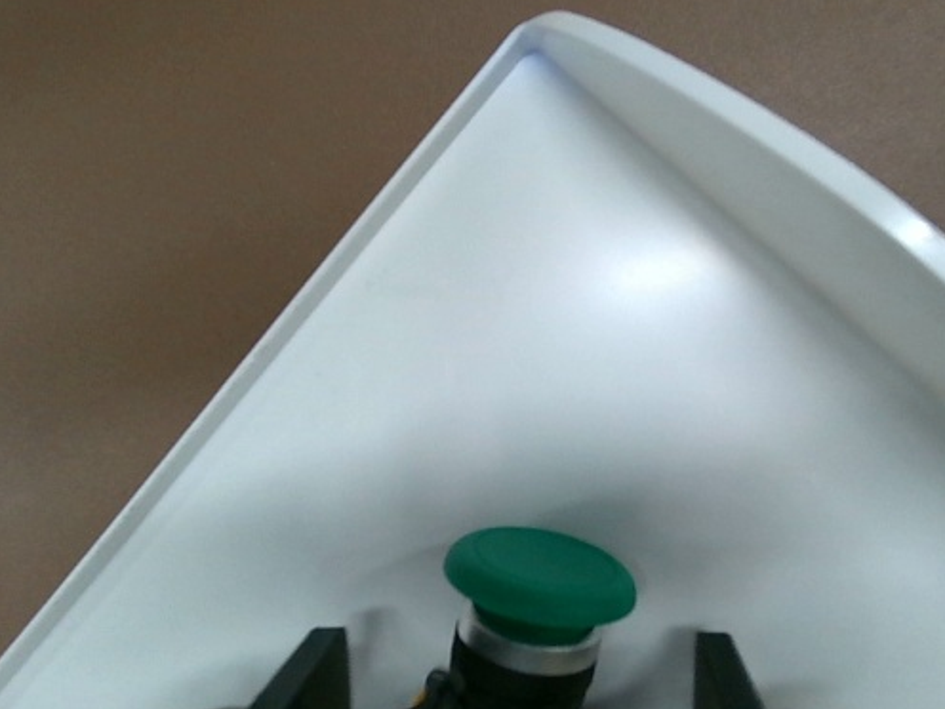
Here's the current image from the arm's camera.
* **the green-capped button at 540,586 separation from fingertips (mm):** 32
